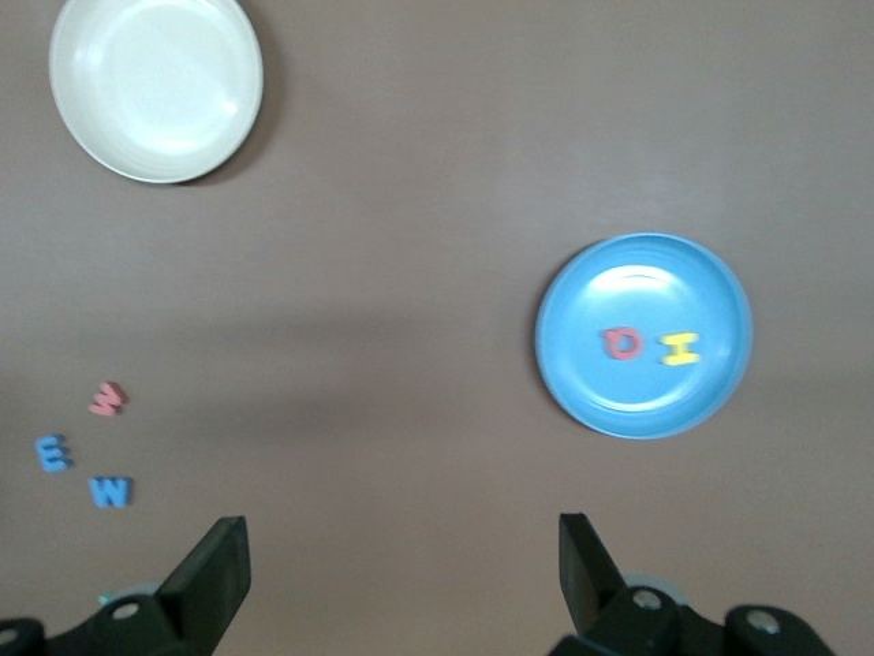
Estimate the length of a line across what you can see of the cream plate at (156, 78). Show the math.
Actual span ≈ 20.2 cm
Edge pixels: (52, 91), (261, 91)
Apparent span = 261 - 52 = 209 px
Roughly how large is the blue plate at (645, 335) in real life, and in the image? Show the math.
Actual span ≈ 20.2 cm
Edge pixels: (536, 336), (751, 336)
Apparent span = 751 - 536 = 215 px
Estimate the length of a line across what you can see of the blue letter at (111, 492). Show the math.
Actual span ≈ 4.1 cm
Edge pixels: (92, 492), (129, 492)
Apparent span = 129 - 92 = 37 px
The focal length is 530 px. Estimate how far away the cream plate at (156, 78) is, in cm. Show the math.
Distance = focal length · actual span / apparent span = 530 · 20.2 / 209 = 51.2 cm
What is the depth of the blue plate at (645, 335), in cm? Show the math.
Distance = focal length · actual span / apparent span = 530 · 20.2 / 215 = 49.8 cm
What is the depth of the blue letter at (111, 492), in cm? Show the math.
Distance = focal length · actual span / apparent span = 530 · 4.1 / 37 = 58.7 cm
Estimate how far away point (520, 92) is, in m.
0.500
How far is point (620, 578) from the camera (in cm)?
11.5
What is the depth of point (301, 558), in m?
0.568
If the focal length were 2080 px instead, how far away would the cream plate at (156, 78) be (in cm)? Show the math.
Distance = focal length · actual span / apparent span = 2080 · 20.2 / 209 = 201.0 cm
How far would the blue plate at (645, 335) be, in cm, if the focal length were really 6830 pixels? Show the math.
Distance = focal length · actual span / apparent span = 6830 · 20.2 / 215 = 641.7 cm
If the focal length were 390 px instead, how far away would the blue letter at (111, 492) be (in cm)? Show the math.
Distance = focal length · actual span / apparent span = 390 · 4.1 / 37 = 43.2 cm
